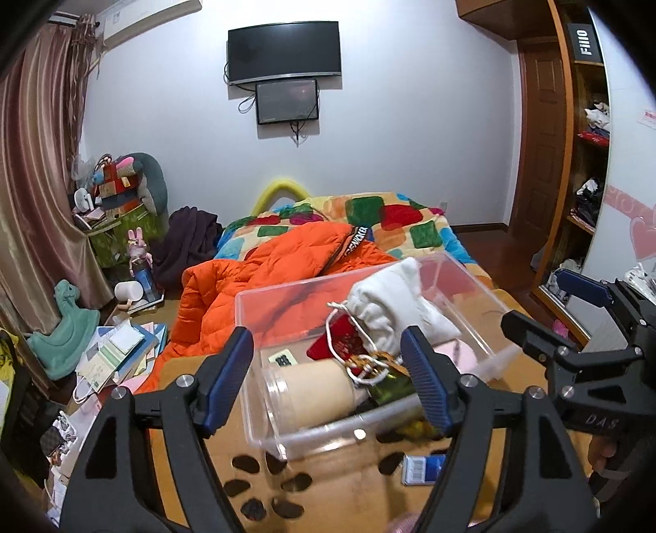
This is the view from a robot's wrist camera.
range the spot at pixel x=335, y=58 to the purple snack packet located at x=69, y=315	No purple snack packet visible
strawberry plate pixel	No strawberry plate in this image
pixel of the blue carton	x=422, y=469
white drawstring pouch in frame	Yes
